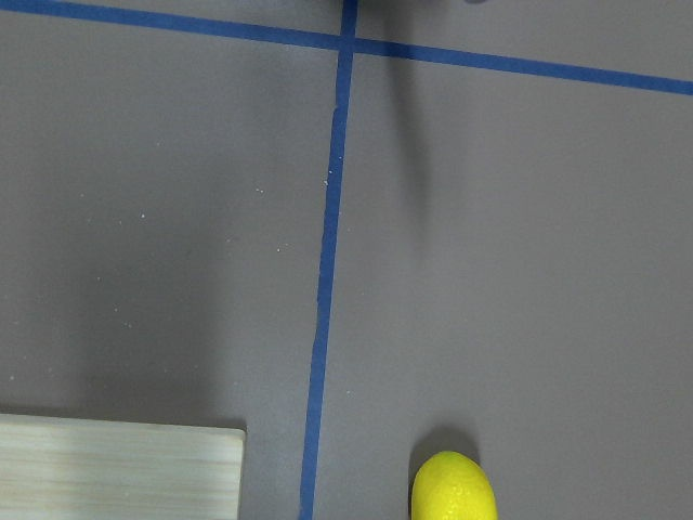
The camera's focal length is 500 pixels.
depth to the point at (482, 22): 35.2 centimetres
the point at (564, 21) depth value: 35.8 centimetres
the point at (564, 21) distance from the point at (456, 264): 19.1 centimetres
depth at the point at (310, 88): 34.1 centimetres
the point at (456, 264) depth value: 35.4 centimetres
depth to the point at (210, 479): 32.9 centimetres
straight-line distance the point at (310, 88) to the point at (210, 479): 26.9 centimetres
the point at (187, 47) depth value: 33.2 centimetres
